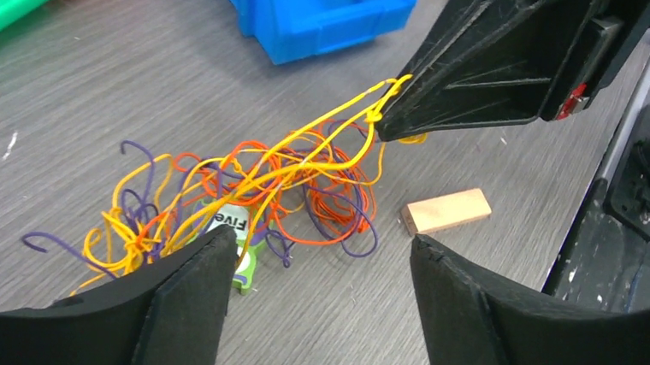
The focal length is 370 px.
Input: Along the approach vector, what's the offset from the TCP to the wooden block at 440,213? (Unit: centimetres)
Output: 9.9 cm
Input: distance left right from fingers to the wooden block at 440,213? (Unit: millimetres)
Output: right by 93 mm
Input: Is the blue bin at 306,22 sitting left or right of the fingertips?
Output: left
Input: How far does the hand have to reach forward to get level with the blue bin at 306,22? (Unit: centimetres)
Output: 22.5 cm
